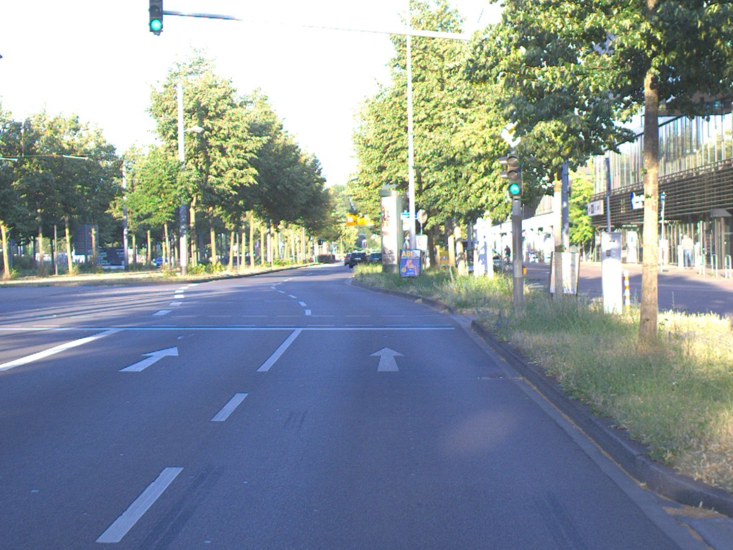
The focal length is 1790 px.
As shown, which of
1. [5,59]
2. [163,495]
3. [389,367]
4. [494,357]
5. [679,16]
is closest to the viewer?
[163,495]

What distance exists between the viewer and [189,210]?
7713 cm

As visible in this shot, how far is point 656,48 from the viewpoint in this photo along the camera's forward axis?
19264 millimetres

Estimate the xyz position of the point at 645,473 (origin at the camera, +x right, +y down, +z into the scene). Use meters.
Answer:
(1.81, 1.28, 11.61)

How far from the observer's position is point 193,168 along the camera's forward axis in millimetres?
77149

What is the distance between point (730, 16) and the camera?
61.3ft

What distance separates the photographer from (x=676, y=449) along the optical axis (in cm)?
1122

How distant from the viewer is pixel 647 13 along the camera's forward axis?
1996 centimetres

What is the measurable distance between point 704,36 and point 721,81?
101 inches

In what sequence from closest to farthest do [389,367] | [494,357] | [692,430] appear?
[692,430] < [389,367] < [494,357]

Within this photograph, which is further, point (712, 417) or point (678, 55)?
point (678, 55)

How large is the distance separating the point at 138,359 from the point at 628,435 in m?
10.9

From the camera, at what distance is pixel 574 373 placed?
17.8 meters

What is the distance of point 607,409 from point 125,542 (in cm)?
617

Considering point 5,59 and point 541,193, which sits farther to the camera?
point 541,193

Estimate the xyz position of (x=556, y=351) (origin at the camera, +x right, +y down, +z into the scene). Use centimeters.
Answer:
(220, 88, 2075)

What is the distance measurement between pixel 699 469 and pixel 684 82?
40.0ft

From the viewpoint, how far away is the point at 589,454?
1278 centimetres

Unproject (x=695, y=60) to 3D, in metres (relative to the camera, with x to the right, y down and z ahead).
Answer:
(3.58, -2.32, 19.40)

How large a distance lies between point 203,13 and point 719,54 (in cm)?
1636

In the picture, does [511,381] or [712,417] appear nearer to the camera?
[712,417]

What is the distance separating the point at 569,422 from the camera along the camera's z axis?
14952mm

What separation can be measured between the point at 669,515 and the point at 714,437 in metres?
1.81
